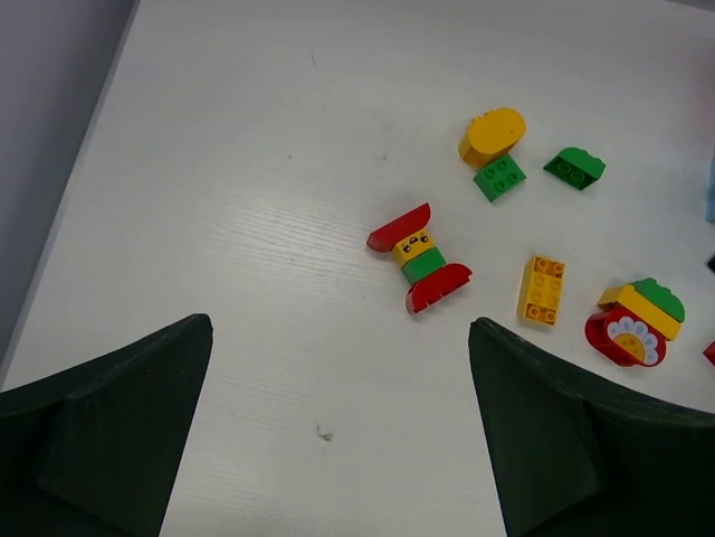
Operator: gripper has to go left to reach the green brick located at (x=428, y=262)? Yes or no?
Robot: No
Operator: How far laterally do the gripper fingers have to travel to be aligned with the yellow-orange lego located at (x=542, y=282)? I need it in cm.
Robot: right 18.3
Operator: What's the lateral misalignment of the green lego located at (x=503, y=173) relative to the jaws? I need it in cm.
Robot: right 15.2
Operator: Along the approach axis, how far is the green brick located at (x=428, y=262) ahead of the jaws? I need it in cm. Just the number.
Robot: 17.7
